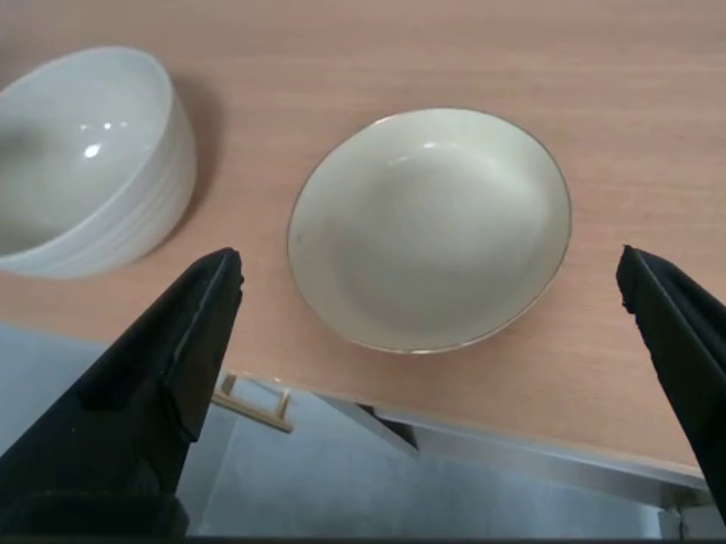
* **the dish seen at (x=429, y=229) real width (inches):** 6
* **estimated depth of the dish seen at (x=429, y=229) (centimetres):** 27
